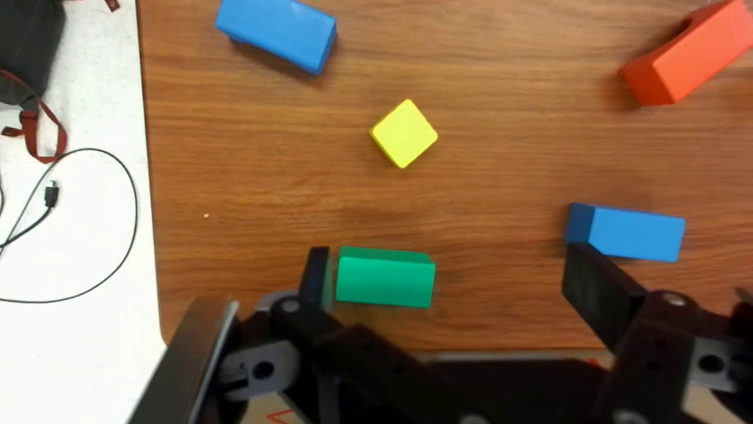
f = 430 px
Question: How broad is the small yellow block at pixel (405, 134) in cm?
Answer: 3.1 cm.

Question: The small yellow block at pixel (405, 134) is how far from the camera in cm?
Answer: 24.6 cm.

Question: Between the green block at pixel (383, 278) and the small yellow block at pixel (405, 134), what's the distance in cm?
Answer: 8.4 cm.

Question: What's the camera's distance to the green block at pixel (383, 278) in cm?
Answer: 25.0 cm.

